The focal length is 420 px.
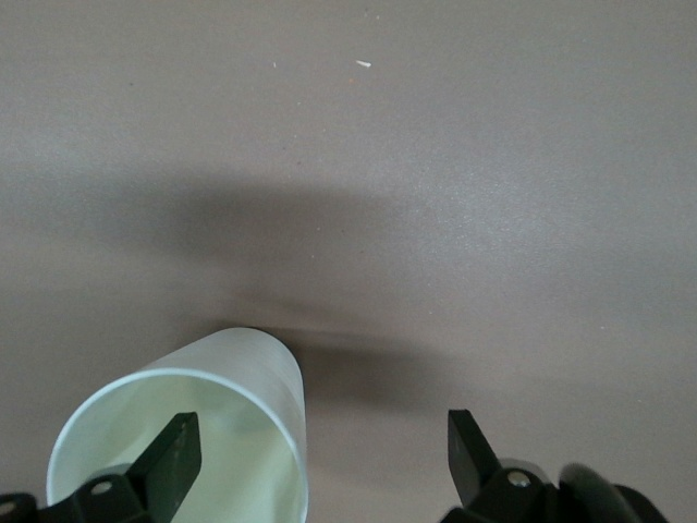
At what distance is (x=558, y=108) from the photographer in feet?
0.610

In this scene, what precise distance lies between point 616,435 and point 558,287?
0.080m

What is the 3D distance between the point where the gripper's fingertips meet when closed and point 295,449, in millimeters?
48

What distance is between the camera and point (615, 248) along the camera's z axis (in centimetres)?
19.3

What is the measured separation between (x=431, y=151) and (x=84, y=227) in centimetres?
16.3

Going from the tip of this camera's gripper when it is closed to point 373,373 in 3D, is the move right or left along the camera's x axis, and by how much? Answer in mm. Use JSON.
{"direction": "right", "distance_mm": 21}

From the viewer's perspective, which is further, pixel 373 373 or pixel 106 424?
pixel 373 373

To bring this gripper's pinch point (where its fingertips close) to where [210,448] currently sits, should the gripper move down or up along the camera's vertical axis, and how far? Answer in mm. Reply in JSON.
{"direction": "down", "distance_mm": 24}

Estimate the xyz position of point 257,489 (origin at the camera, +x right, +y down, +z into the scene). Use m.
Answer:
(-0.037, 0.089, 0.165)

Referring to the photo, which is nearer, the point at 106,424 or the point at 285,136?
the point at 106,424

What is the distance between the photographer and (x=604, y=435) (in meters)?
0.203

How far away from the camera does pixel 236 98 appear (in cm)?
18.7

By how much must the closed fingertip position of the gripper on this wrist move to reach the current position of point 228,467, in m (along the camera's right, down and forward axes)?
(-0.042, 0.029, 0.018)

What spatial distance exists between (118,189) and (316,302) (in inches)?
4.11

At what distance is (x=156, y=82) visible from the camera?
0.186m

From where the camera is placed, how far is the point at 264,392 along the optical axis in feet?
0.405

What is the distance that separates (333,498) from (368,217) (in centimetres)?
14.0

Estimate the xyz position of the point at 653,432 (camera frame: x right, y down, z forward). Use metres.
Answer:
(0.147, 0.082, 0.202)

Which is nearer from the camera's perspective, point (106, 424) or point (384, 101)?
point (106, 424)

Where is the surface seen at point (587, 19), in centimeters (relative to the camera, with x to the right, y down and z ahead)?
(10.3, -10.6, 18.2)

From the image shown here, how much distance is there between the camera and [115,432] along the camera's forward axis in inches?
5.56

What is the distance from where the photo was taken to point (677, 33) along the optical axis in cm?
18.2

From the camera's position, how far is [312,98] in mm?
186

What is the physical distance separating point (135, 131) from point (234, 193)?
52 millimetres

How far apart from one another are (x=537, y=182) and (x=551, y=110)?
32mm
